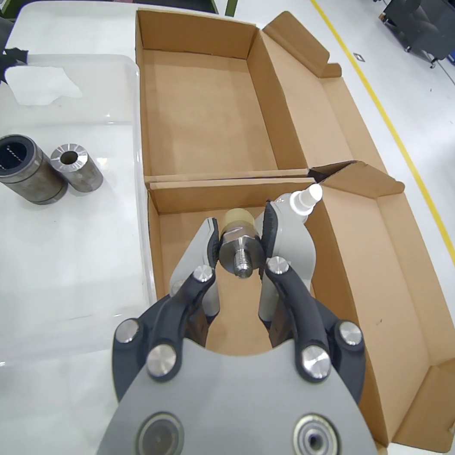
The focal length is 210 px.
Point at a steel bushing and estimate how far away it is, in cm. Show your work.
Pixel: (76, 168)
Edges: (65, 179), (89, 156)
Size in the image = √((89 - 65)² + (179 - 156)²) = 33 px
Physical size ≈ 3.8 cm
Distance = focal length × physical size / size in the image = 210 × 3.8 / 33 = 24.2 cm
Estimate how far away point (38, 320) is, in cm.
21.1
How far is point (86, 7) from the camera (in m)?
0.37
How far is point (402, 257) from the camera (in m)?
0.38
